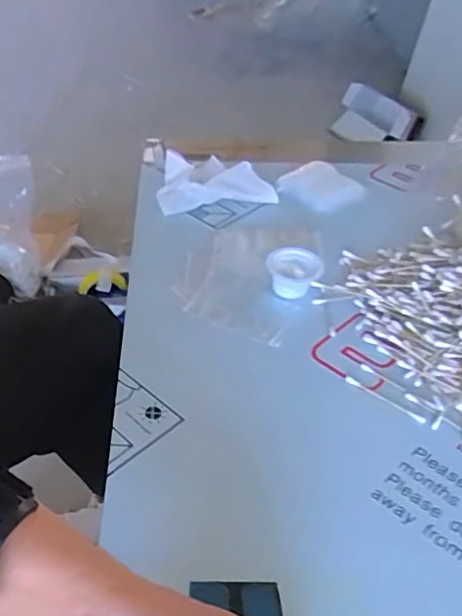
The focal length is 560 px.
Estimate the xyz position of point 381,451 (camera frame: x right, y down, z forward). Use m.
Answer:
(0.115, 0.118, 0.445)

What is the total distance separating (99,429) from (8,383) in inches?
3.46

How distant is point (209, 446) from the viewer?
436 millimetres

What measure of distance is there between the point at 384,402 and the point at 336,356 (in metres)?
0.07

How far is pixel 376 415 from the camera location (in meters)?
0.47

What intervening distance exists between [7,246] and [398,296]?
2.639ft

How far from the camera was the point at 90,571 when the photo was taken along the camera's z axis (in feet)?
0.78

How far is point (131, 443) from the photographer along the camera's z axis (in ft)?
1.41

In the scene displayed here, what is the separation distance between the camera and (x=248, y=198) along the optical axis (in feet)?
2.30

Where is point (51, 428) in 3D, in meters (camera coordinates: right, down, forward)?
(-0.159, 0.107, 0.460)

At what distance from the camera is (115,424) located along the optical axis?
1.457 ft

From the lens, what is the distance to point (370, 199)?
0.75 m

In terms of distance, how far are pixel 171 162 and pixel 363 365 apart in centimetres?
34.9

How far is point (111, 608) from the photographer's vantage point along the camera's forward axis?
23.0cm

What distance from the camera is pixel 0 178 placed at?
1.01m

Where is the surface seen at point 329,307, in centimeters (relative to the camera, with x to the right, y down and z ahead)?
(9.1, 0.8, 57.9)

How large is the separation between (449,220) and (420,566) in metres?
0.40
